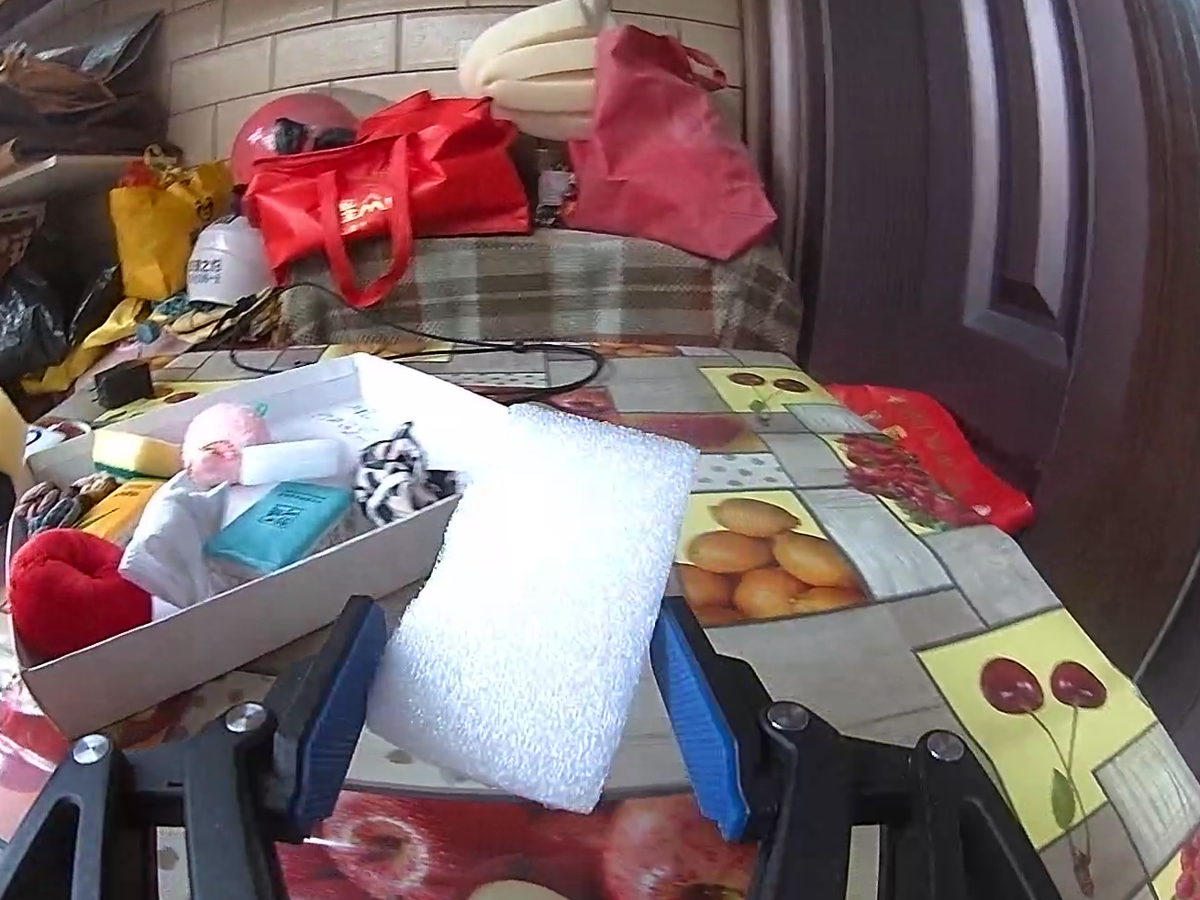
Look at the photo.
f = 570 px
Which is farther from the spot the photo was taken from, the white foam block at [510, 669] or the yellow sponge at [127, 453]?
the yellow sponge
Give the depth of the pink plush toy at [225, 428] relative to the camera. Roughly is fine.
32 centimeters
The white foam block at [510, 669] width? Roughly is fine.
5 centimeters
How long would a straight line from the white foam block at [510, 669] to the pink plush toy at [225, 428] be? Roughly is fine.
29 centimeters
